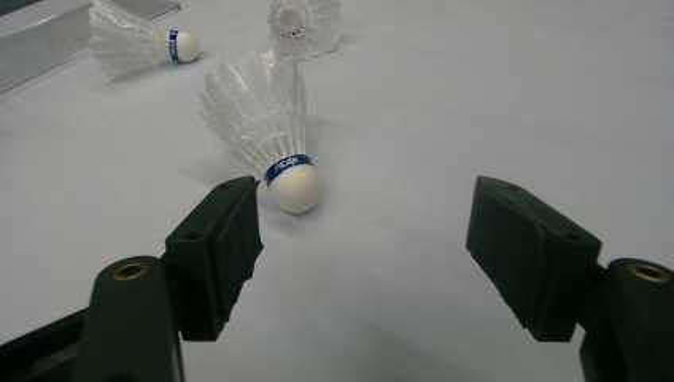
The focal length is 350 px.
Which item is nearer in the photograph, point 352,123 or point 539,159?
point 539,159

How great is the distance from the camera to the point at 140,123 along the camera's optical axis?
25.1 centimetres

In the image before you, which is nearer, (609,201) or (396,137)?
(609,201)

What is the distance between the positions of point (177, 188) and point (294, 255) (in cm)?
8.8

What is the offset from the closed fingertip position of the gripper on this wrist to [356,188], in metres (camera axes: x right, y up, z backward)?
(0.002, 0.008, -0.072)

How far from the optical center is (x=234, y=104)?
17.4 centimetres

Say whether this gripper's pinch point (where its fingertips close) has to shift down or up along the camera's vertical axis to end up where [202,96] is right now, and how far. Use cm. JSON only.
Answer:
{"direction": "up", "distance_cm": 5.6}

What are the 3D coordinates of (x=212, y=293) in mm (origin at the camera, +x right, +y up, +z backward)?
(-25, -21, -70)

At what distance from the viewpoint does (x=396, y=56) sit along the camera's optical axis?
28.4 cm

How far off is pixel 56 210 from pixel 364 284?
0.181m

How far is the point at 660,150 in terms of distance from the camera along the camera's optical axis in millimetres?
186

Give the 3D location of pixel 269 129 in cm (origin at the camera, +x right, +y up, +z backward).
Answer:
(-3.3, 3.0, -17.1)

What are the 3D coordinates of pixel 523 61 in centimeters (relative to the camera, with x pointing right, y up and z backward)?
(14.3, 9.9, -26.1)

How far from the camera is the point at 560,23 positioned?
30.1 centimetres

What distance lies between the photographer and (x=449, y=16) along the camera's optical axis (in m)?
0.331

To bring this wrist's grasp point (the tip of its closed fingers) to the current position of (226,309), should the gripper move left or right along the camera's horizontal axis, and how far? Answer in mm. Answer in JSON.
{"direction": "left", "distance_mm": 32}

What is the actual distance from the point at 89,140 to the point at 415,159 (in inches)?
8.80

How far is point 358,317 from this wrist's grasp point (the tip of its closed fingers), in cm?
5.0

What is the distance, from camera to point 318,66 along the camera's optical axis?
28.5 centimetres

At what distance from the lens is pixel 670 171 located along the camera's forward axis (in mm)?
175

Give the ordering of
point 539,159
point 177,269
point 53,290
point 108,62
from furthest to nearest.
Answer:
point 108,62 → point 539,159 → point 53,290 → point 177,269

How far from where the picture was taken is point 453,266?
14.8cm

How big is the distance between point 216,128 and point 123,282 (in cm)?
13.5

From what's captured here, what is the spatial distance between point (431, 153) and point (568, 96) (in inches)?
4.33

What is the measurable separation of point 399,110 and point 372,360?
15.9 cm

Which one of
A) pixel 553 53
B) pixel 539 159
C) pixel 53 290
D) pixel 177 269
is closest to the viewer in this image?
pixel 177 269

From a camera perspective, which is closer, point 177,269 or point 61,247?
point 177,269
